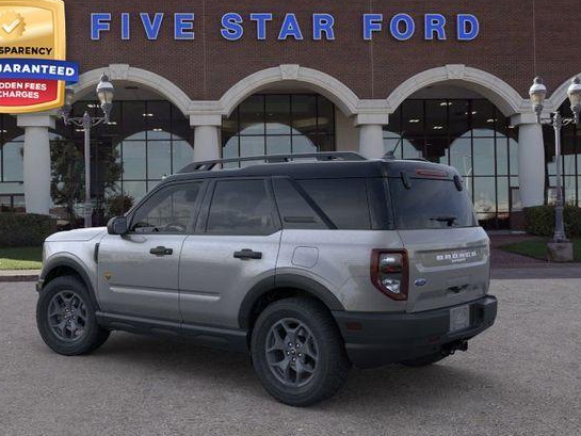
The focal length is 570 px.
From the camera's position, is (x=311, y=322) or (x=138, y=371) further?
(x=138, y=371)

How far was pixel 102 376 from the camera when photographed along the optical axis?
17.9 feet

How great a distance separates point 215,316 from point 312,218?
50.2 inches

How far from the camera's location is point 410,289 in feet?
14.1

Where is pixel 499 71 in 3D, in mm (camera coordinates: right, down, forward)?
(8480, -5932, 23366)

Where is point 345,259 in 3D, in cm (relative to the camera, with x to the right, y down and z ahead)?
(42, 31, 436)

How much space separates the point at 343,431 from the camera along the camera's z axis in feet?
13.5

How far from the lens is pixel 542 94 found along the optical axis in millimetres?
16380

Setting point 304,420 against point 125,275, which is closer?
point 304,420

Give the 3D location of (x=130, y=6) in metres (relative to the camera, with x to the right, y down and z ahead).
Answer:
(-6.30, -8.32, 22.36)

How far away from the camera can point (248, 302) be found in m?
4.85

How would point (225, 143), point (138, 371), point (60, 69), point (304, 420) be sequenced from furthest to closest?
1. point (225, 143)
2. point (60, 69)
3. point (138, 371)
4. point (304, 420)

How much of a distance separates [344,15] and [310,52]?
2.06 m

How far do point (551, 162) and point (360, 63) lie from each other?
14.8 metres

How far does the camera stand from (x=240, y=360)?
6.10m

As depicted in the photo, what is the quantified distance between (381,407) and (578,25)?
23.7 m

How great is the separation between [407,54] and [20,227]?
640 inches

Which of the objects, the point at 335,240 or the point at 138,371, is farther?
the point at 138,371

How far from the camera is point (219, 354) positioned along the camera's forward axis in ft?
20.8

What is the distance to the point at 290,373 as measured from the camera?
470 centimetres

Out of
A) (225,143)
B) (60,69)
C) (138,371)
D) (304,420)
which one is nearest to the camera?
(304,420)

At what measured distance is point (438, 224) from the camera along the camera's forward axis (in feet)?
15.5

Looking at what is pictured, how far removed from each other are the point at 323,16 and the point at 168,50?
627 cm
